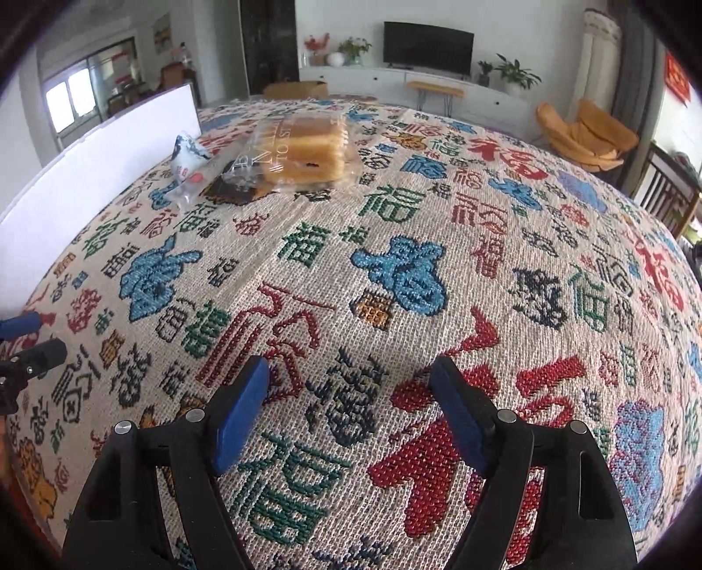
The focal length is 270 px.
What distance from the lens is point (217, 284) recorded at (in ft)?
0.494

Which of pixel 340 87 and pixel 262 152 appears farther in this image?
pixel 340 87

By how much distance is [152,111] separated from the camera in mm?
237

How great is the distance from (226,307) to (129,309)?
0.080 metres

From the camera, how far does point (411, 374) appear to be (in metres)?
0.116

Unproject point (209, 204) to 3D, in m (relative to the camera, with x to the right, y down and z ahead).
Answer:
(-0.121, -0.076, 0.208)

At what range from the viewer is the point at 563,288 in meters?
0.143

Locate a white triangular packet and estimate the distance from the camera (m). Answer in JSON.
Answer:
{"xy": [189, 158], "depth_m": 0.230}

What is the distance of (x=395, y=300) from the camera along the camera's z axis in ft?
0.466

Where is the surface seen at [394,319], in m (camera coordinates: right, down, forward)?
(0.023, 0.015, 0.135)

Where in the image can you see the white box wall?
[88, 184]

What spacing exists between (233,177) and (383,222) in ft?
0.397

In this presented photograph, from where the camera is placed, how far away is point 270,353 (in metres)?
0.122

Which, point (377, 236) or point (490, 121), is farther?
point (490, 121)

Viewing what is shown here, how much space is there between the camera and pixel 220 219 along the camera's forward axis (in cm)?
19.1

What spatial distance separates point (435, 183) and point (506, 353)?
161 millimetres

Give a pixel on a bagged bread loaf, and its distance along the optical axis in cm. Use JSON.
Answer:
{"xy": [307, 151], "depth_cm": 18.3}

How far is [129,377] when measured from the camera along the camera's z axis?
109mm

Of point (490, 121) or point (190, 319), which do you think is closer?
point (190, 319)

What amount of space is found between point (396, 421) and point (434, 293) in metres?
0.072
